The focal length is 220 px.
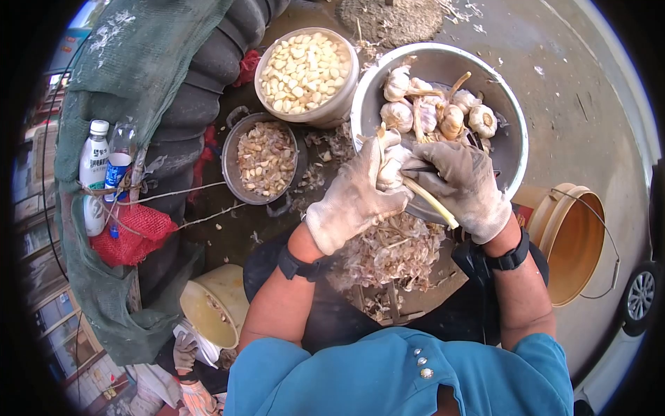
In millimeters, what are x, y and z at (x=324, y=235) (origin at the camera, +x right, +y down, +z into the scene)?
(-9, 30, 229)

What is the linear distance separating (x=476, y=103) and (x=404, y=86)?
0.454 feet

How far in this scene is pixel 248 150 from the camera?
2.211ft

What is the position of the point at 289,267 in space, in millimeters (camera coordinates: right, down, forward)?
(-50, 68, 239)

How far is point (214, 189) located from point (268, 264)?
0.69 metres

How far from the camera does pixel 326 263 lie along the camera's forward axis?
0.865 feet

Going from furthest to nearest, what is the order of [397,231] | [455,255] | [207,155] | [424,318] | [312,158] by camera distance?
[207,155] → [312,158] → [397,231] → [424,318] → [455,255]

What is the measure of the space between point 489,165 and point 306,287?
0.836 ft

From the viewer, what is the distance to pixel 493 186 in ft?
0.59

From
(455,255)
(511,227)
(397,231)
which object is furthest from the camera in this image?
(397,231)

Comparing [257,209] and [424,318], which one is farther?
[257,209]

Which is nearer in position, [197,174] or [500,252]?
[500,252]

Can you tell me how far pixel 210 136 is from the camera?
2.501ft

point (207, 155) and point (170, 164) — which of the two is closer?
point (170, 164)

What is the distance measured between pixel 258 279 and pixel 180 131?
400mm

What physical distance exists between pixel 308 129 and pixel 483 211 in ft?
2.05

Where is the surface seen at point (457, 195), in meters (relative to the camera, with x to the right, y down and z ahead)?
(0.123, -0.013, 0.187)

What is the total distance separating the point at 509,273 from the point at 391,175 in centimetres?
19.6

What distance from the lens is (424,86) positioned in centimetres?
30.8

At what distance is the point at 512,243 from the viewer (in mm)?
179

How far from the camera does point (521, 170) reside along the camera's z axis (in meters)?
0.25

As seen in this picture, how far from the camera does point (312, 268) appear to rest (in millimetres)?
251

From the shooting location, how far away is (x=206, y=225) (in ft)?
2.98
